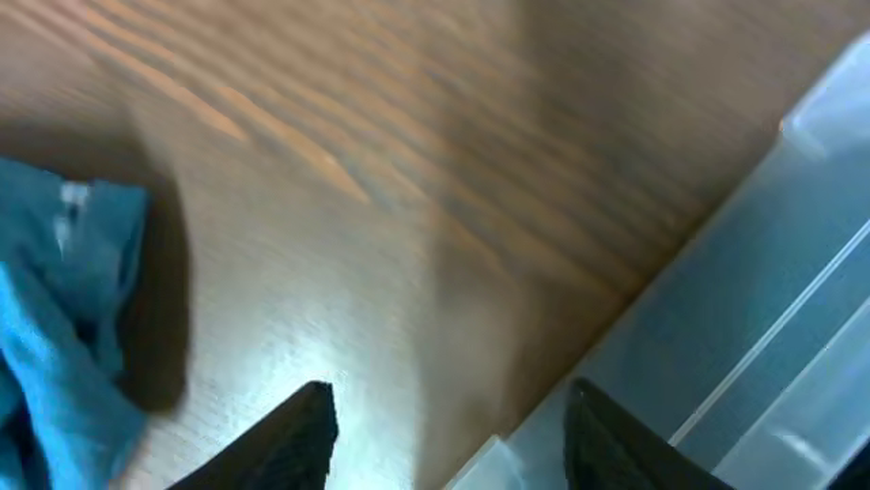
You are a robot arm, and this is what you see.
Which way should the end effector shift to line up with the blue cloth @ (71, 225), left or right?
Answer: Left.
How much farther forward along the tool axis is the blue cloth than the fingertips?
Answer: About 10.1 centimetres.
